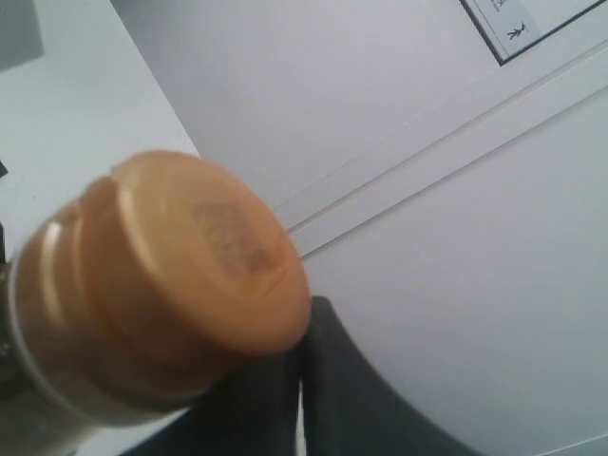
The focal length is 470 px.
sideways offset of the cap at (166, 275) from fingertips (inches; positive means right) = -0.8
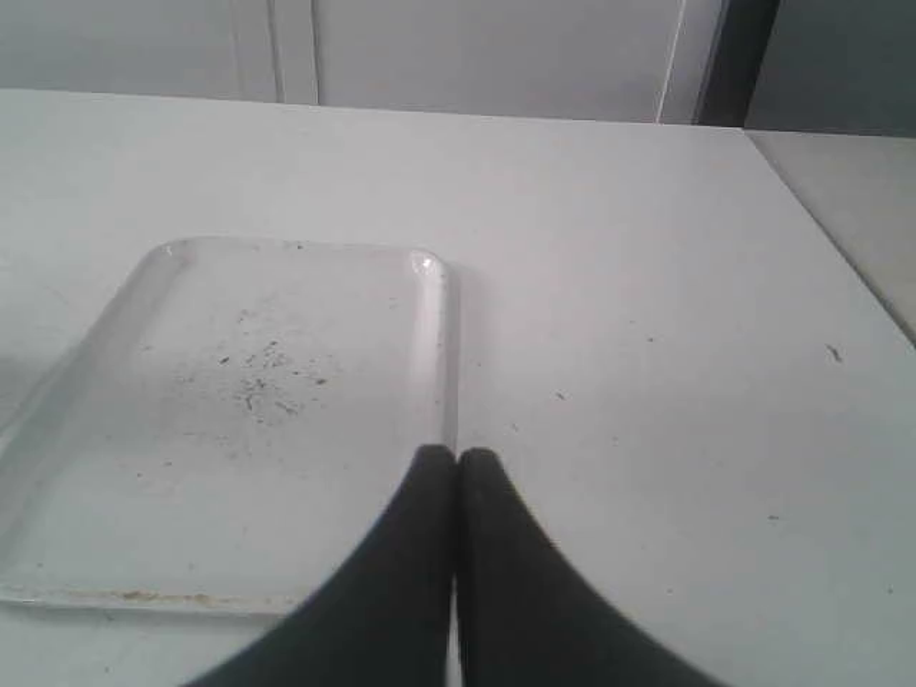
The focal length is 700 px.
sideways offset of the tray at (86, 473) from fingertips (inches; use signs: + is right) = -6.4
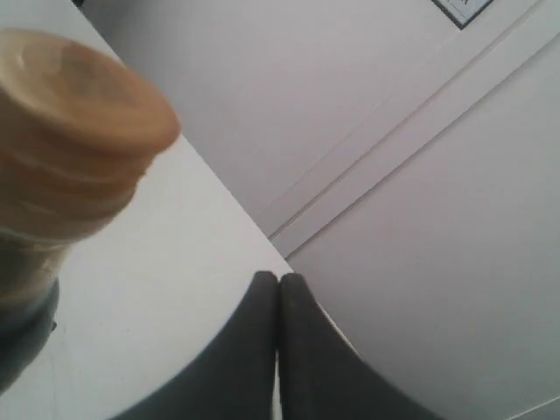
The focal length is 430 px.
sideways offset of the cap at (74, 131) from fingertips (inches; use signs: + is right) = -1.5
